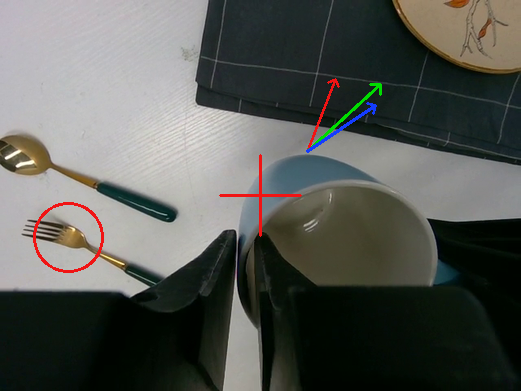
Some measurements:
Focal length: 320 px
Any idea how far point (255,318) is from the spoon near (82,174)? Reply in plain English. Around 27.5 cm.
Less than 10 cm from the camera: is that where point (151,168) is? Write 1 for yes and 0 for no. 0
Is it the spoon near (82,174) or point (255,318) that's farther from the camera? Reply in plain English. The farther one is the spoon near (82,174).
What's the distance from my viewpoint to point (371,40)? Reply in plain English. Looks like 28.9 cm.
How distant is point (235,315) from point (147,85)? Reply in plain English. Roughly 26.7 cm.
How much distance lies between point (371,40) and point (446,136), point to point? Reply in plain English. Close to 11.8 cm.
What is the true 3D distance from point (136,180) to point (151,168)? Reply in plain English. Around 2.1 cm.
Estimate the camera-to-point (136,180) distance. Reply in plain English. Maybe 32.8 cm.
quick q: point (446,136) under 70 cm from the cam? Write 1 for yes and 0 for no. 1
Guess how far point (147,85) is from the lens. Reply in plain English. Point (147,85) sits about 30.3 cm away.
